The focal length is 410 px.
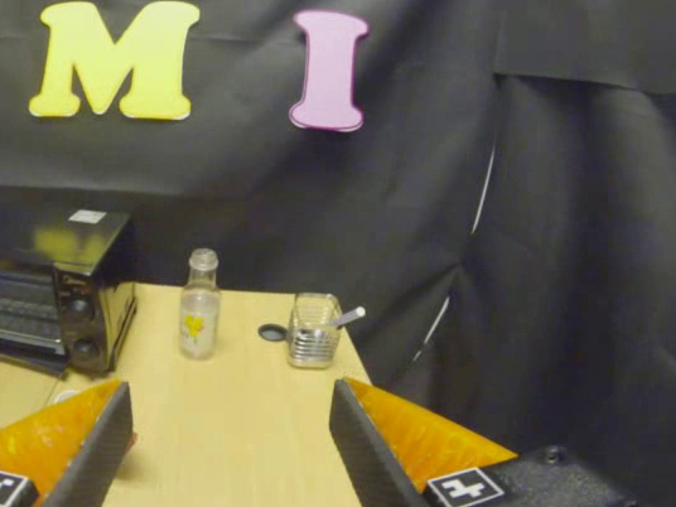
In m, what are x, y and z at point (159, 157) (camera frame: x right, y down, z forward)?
(-0.368, -0.232, 0.765)

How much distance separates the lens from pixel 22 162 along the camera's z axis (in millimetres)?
657

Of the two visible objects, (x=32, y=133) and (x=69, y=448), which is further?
(x=32, y=133)

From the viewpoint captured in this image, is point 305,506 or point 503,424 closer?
point 305,506

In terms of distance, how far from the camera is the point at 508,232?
0.91 meters

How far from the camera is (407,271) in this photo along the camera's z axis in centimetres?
104.7

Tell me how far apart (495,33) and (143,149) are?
3.070 ft

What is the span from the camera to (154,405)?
47.9cm

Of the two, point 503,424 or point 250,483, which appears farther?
point 503,424

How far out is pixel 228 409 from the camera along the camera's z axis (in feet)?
1.68

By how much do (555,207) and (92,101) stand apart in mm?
1017

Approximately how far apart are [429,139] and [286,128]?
0.35 metres

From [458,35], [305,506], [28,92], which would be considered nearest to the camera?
[305,506]

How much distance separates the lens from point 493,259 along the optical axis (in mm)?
956

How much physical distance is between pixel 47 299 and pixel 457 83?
1016mm

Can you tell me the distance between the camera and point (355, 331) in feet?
3.56

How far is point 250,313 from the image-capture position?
2.578ft

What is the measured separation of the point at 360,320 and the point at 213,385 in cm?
57.4

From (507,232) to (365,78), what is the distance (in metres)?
0.52

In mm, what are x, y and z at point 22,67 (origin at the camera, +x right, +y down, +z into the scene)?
(-639, -457, 569)

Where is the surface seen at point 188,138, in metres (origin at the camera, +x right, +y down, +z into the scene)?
(-0.303, -0.276, 0.768)

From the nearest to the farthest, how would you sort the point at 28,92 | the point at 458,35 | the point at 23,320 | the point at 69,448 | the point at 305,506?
1. the point at 69,448
2. the point at 305,506
3. the point at 23,320
4. the point at 28,92
5. the point at 458,35

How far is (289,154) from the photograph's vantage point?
2.769 feet
